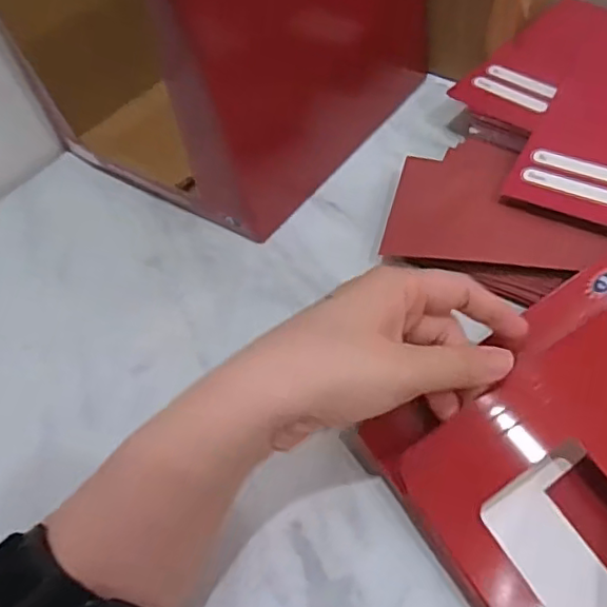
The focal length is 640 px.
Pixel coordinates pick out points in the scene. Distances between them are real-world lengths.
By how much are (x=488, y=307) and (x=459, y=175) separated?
15.0 centimetres

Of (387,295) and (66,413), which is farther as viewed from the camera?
(66,413)

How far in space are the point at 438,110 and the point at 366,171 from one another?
0.099m

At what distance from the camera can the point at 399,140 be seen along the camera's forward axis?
49.7 cm

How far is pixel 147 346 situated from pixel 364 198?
17.7 cm

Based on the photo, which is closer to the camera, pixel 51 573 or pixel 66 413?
pixel 51 573

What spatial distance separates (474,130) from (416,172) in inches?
2.68

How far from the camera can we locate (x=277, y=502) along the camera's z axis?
1.152 feet

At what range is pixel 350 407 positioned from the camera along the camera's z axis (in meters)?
0.269

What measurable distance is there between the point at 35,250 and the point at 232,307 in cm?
16.1

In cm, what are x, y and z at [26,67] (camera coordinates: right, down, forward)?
(-19.0, -17.2, 50.7)

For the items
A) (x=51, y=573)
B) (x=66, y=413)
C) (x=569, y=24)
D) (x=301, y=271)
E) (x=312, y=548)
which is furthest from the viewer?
(x=569, y=24)

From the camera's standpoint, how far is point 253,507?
349 mm

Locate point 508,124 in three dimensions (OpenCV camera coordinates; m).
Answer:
(0.152, -0.132, 0.441)

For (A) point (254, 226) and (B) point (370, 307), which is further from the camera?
(A) point (254, 226)

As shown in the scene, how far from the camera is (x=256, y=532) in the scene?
34.1 centimetres

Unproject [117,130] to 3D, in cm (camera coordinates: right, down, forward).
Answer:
(-14.2, -14.3, 55.8)

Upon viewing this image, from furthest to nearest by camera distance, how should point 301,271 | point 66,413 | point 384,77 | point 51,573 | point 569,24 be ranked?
point 384,77
point 569,24
point 301,271
point 66,413
point 51,573

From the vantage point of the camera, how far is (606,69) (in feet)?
1.465

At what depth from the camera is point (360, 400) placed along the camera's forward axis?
0.270 m

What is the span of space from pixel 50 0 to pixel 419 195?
0.980 ft

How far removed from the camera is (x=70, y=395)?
0.409 metres

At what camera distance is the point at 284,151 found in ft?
1.588
